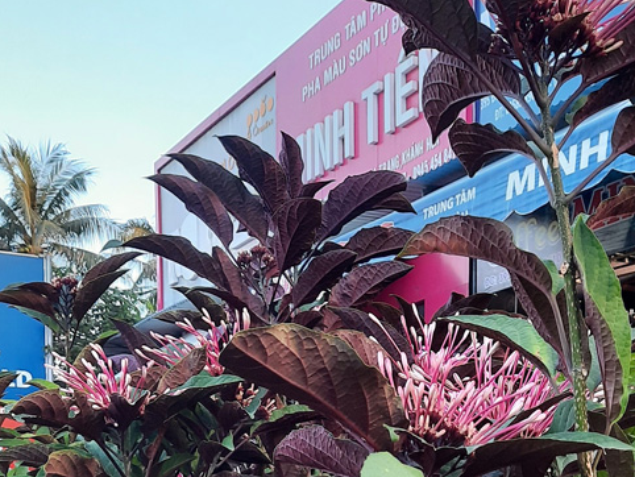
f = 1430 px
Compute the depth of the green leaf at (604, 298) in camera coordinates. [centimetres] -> Maybe 96 cm.
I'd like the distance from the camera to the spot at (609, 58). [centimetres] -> Depth: 101 cm.
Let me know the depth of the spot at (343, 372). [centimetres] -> It's about 92 cm away.
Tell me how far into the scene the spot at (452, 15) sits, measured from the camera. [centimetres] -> 100 cm.
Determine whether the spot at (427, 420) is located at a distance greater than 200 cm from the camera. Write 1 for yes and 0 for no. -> 0
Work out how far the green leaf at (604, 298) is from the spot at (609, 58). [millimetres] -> Approximately 183 mm.
